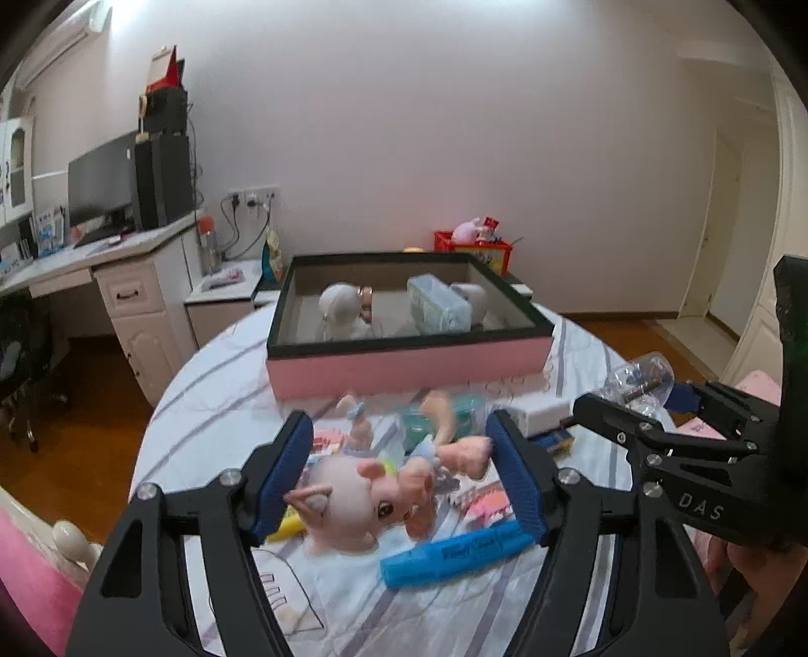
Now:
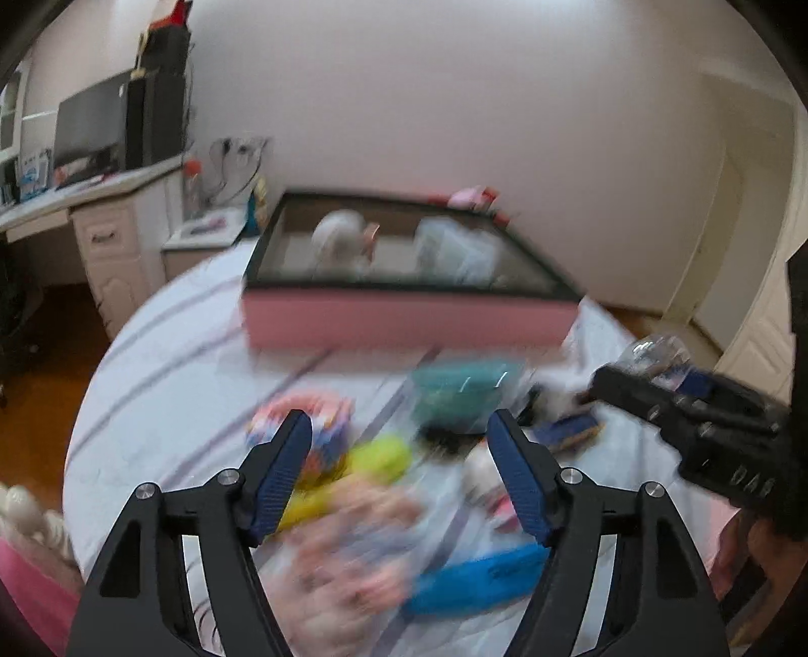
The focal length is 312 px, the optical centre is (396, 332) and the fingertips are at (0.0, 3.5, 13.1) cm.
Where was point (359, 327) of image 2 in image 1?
[360, 377]
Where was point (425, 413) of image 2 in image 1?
[414, 440]
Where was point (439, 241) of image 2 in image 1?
[425, 294]
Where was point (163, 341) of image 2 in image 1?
[206, 396]
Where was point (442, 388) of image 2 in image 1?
[429, 418]
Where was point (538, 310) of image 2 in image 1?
[517, 346]
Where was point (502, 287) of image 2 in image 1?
[486, 328]
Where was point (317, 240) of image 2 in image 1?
[322, 308]
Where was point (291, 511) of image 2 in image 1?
[294, 519]
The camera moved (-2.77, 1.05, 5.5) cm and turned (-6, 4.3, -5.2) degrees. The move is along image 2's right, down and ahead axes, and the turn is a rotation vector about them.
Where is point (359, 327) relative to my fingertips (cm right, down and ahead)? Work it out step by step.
Same point in image 1: (360, 377)
Lens distortion: small
With the camera's turn undone = (360, 377) rotated by (6, -4.3, 5.2) degrees = (334, 340)
Parallax in x = 334 - 359 = -25 px
Pixels from centre = 334 - 396 = -62 px
Depth = (focal length · move right - pixels from centre · move ahead) / parallax = (312 · (-2.77) - (-62) · 5.5) / (-25) = (-864.24 - (-341)) / (-25) = -523.24 / (-25) = 20.9 cm
Right of the camera = (x - centre x) · depth / focal length = (359 - 396) · 20.9 / 312 = -2.5 cm
Down from the camera = (y - centre y) · depth / focal length = (327 - 332) · 20.9 / 312 = -0.3 cm
Offset = (right, down, depth) - fingertips = (-2.5, -0.3, 20.9) - (0.0, 3.5, 13.1) = (-2.5, -3.8, 7.8) cm
Between the fingers? no
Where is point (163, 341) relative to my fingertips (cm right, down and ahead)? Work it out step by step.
Same point in image 1: (206, 396)
Lens distortion: too large to triangulate
Estimated depth ≈ 18.7 cm
Right of the camera ≈ -17.5 cm
Down from the camera ≈ 0.7 cm
Offset = (right, down, depth) - fingertips = (-17.5, 0.7, 18.7) - (0.0, 3.5, 13.1) = (-17.5, -2.8, 5.6) cm
Between the fingers? no
